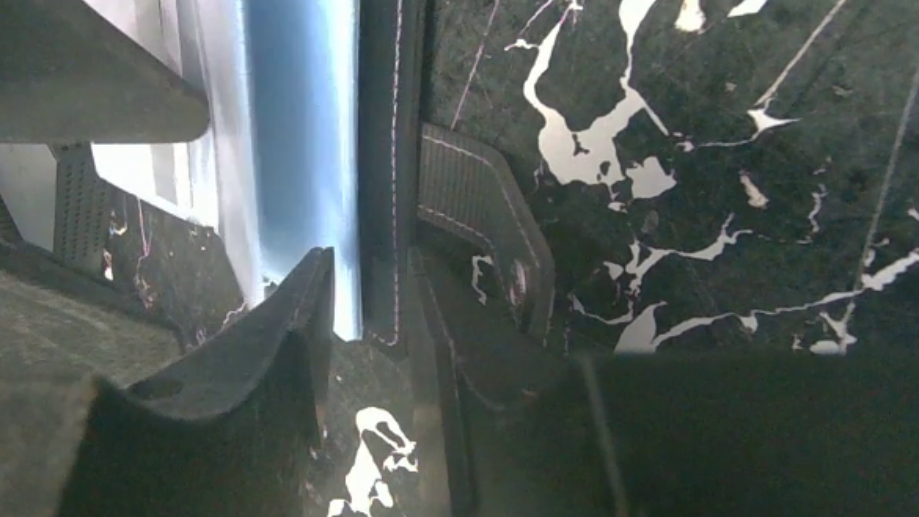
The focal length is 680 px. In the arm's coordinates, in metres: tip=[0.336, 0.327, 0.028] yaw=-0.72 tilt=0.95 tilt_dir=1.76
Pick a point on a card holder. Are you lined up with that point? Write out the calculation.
Card holder: pixel (398, 102)
Spot straight below the gripper: (392, 249)
Gap right in the picture ≈ 0.002 m
Gap up in the picture ≈ 0.034 m
Picture right, in the arm's axes = (cos(yaw), sin(yaw)) = (cos(-0.72), sin(-0.72)) = (0.752, -0.659)
Picture up, in the arm's axes = (-sin(yaw), cos(yaw)) = (0.659, 0.752)
Move = gap right × picture right + gap up × picture up = 0.002 × (0.752, -0.659) + 0.034 × (0.659, 0.752) = (0.024, 0.024) m
Goal = tip + move = (0.336, 0.327) + (0.024, 0.024) = (0.360, 0.351) m
Distance to move = √(0.024² + 0.024²) = 0.034 m
Lined up (within 0.02 m)? 0.034 ≥ 0.02, so no
